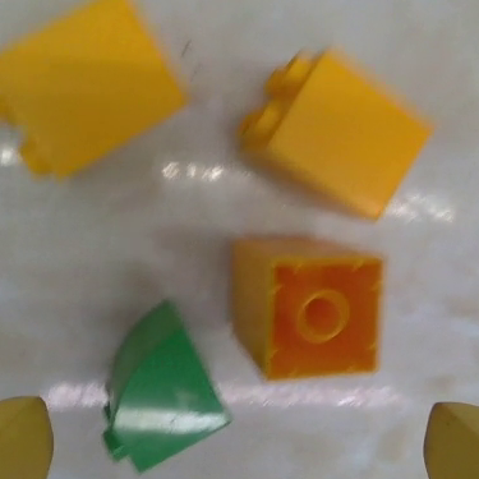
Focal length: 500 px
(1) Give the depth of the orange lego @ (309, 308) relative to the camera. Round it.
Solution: 14 cm
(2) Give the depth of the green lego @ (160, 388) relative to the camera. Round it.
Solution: 14 cm
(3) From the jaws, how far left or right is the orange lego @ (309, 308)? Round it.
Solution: Right 2 cm
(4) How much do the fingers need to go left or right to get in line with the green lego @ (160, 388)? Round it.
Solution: Left 2 cm
